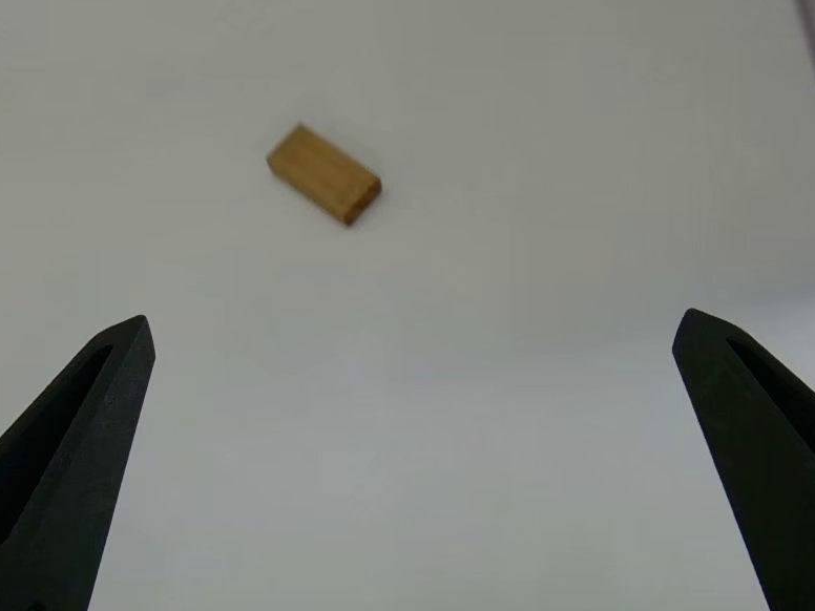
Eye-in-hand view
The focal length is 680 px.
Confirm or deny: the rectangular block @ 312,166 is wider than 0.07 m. no
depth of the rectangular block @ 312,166 The camera is 363 mm from the rectangular block @ 312,166.
